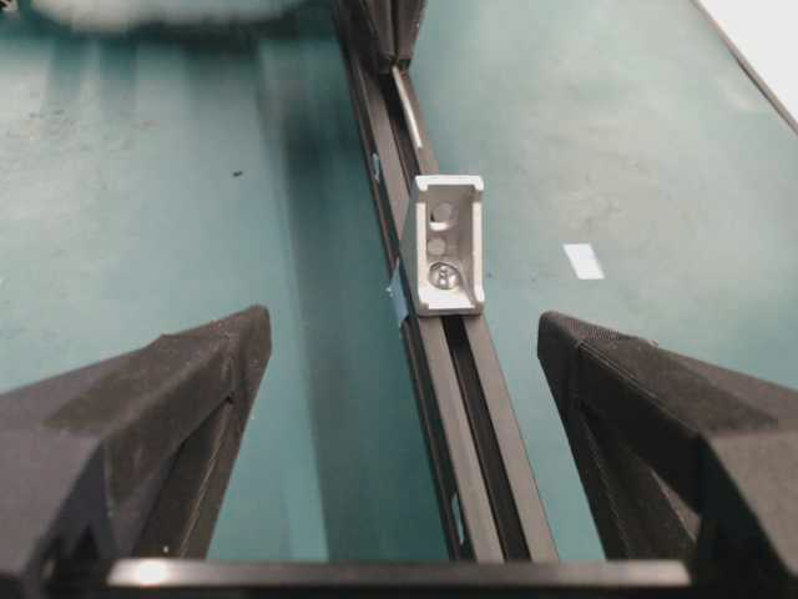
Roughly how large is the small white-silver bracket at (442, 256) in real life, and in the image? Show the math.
True size ≈ 3.7 cm
Edge pixels: (442, 175), (443, 313)
Size in pixels = √((443 − 442)² + (313 − 175)²) = 138 px
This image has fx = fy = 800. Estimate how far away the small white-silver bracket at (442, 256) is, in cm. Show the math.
Distance from the camera = focal length × true size ÷ size in pixels = 800 × 3.7 ÷ 138 = 21.4 cm
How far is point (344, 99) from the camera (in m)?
0.343
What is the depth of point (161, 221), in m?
0.281
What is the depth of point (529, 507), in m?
0.183
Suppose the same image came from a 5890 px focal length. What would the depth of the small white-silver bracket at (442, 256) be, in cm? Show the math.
Distance from the camera = focal length × true size ÷ size in pixels = 5890 × 3.7 ÷ 138 = 157.9 cm
